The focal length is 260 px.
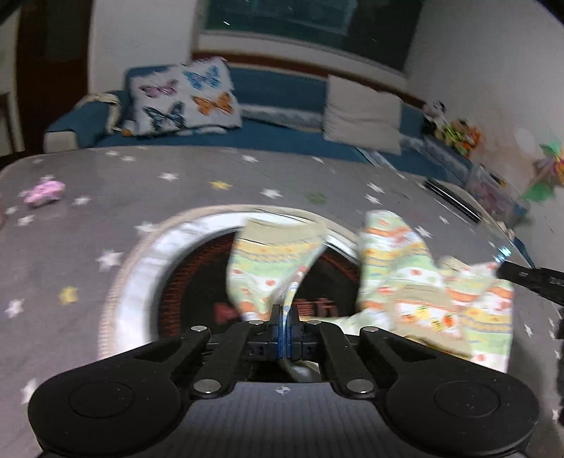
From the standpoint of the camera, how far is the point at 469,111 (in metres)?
1.448

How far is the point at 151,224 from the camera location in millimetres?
277

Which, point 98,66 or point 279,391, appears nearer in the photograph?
point 279,391

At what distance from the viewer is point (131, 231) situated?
0.263 meters

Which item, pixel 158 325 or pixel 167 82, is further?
pixel 167 82

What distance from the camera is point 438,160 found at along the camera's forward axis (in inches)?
64.09

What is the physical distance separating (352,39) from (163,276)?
275.5 centimetres

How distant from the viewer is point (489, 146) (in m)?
1.331

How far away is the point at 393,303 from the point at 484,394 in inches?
6.22

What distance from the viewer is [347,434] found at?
43mm

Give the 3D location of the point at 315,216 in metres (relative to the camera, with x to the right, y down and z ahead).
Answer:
(0.042, -0.040, 0.348)

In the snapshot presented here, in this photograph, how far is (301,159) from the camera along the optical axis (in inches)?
18.70

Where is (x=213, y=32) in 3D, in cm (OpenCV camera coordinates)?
(-60.1, -182.2, 160.1)

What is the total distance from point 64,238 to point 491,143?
2154 mm

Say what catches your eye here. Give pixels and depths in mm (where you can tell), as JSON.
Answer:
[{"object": "pink toy", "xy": [44, 190]}, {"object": "grey star-print table", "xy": [141, 183], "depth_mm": 331}]

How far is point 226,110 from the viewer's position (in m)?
1.311

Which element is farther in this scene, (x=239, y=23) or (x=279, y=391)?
(x=239, y=23)

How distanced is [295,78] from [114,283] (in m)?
1.705
